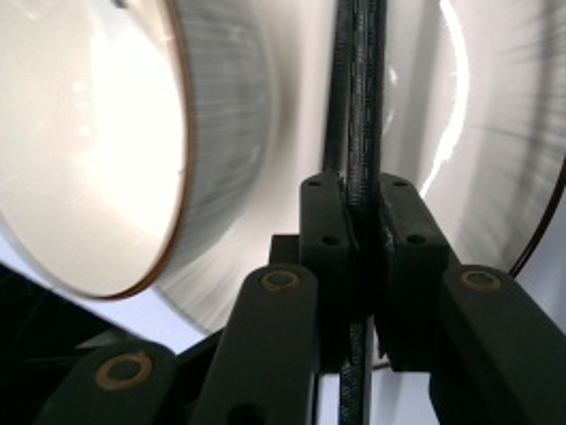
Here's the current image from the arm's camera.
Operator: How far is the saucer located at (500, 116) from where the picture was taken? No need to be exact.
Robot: About 12 cm.
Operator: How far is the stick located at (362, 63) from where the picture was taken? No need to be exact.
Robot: About 9 cm.
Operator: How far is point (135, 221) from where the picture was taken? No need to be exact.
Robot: About 17 cm.
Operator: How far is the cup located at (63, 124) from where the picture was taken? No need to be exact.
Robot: About 18 cm.
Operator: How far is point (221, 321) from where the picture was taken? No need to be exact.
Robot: About 19 cm.
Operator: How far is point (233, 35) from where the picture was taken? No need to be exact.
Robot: About 11 cm.
